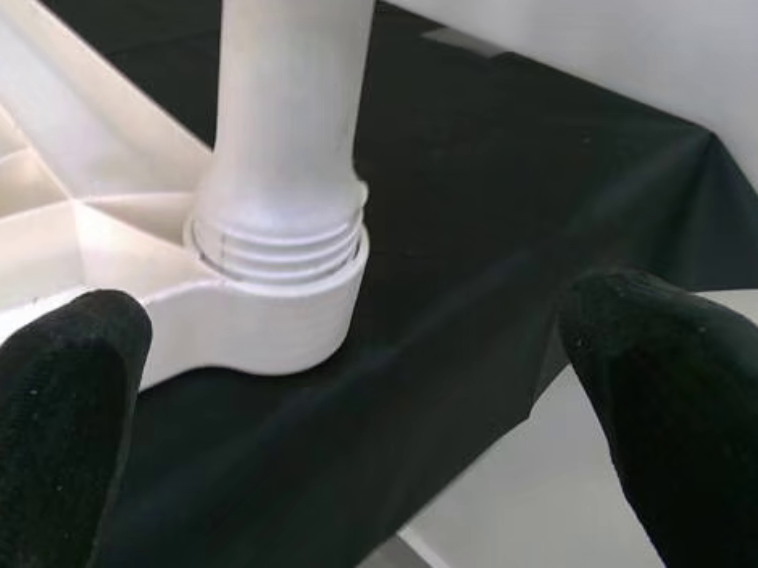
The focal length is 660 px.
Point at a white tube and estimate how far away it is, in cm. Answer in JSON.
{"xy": [278, 217], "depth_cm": 18.6}
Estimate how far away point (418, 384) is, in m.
0.234
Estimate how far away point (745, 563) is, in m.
0.064
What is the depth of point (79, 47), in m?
0.291
